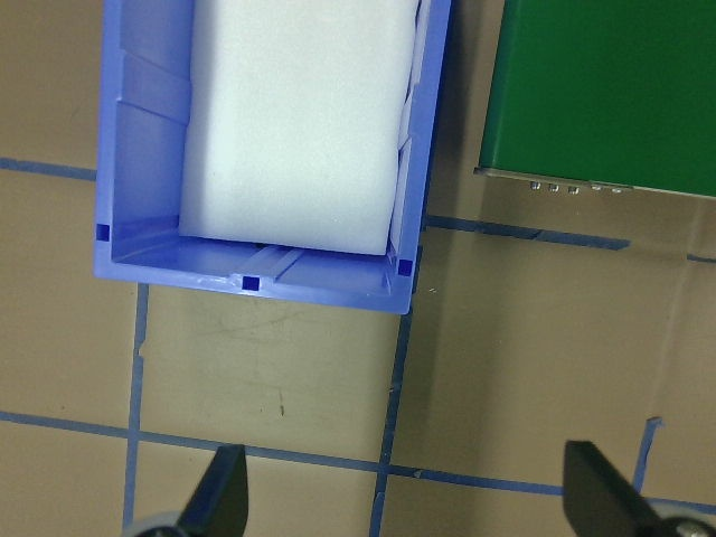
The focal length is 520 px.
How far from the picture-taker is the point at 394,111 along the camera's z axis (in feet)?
1.349

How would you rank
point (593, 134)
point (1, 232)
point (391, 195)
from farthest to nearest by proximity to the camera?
point (1, 232)
point (391, 195)
point (593, 134)

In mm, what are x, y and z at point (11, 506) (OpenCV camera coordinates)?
(-354, 239, 519)

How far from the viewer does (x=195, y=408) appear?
493mm

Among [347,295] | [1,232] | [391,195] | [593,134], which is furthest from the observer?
[1,232]

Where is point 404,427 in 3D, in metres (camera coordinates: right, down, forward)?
(0.039, 0.150, 0.489)

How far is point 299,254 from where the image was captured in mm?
419

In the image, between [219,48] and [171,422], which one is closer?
[219,48]

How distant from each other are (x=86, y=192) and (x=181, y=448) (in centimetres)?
25.4

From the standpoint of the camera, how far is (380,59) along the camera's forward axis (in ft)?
1.329

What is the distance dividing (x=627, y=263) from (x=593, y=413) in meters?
0.142

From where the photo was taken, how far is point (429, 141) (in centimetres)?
31.1

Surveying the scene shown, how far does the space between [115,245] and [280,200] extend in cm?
13.3

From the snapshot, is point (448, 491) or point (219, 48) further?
point (448, 491)

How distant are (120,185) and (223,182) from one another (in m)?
0.097

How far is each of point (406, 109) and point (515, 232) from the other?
0.478 ft

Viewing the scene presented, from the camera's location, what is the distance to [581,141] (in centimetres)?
37.2

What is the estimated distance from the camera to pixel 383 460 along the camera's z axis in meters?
0.495

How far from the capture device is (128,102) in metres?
0.335

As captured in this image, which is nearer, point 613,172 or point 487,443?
point 613,172

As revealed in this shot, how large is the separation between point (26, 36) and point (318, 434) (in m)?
0.435

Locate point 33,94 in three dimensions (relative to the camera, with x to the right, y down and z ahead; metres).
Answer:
(-0.286, -0.151, 0.447)

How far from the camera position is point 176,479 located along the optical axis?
506 mm
